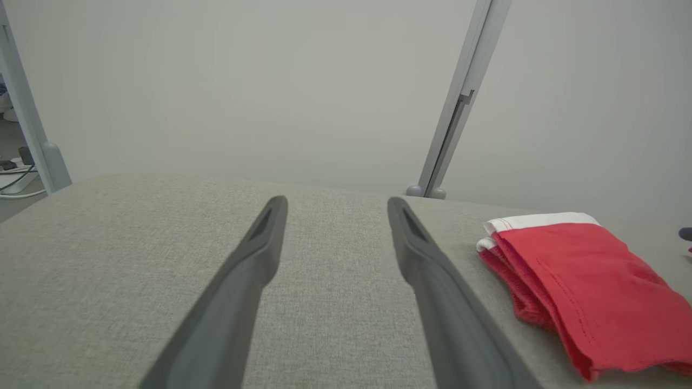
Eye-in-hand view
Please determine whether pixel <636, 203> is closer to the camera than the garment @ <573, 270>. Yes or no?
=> No.
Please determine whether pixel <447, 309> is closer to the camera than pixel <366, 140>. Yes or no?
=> Yes.
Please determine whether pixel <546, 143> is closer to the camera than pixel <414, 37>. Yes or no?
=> No.
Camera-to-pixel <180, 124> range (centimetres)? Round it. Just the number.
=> 63
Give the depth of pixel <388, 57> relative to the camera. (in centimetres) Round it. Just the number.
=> 57
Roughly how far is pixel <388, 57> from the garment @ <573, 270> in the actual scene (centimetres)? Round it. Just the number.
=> 50
